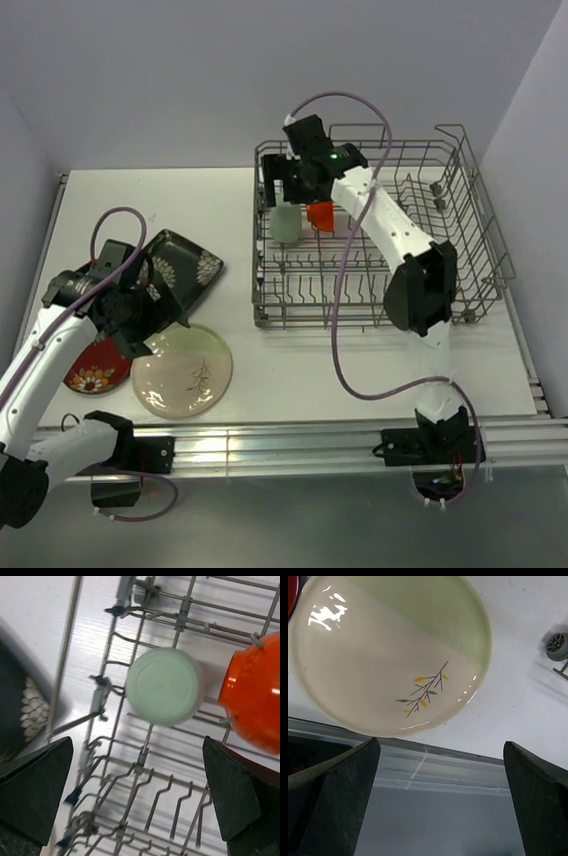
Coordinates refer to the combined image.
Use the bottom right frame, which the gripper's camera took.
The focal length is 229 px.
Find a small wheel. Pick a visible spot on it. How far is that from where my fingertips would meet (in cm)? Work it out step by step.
Where the fingertips would meet: pixel (440, 744), depth ≈ 14.9 cm
Small wheel: pixel (555, 643), depth ≈ 28.0 cm
Forward = object depth − fingertip depth = 28.0 − 14.9 = 13.1 cm
Right of the fingertips ≈ 13.7 cm
Down from the fingertips ≈ -10.9 cm
Straight-line distance = √(forward² + right² + down²) = √(13.1² + 13.7² + (-10.9)²) = 21.9 cm
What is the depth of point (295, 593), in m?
0.178
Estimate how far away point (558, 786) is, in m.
0.075
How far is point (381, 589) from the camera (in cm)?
20.4
